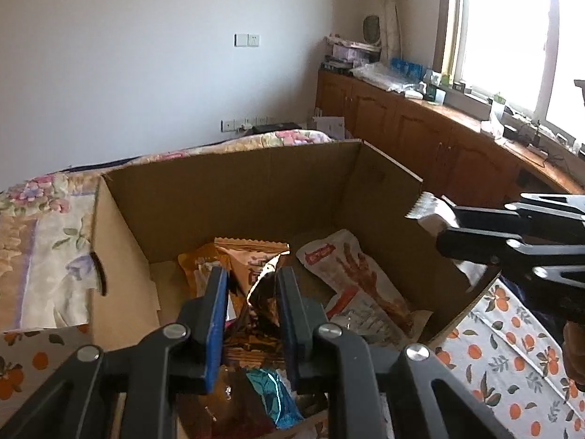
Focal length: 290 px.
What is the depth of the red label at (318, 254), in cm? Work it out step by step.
Real size ≈ 4.0 cm
Edge pixels: (305, 261), (335, 247)
Size in pixels = √((335 − 305)² + (261 − 247)²) = 33 px
Distance from the camera = focal length × real size / size in pixels = 290 × 4.0 / 33 = 35.2 cm
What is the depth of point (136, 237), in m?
0.287
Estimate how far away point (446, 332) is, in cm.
13.9
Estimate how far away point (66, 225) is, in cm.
72.5
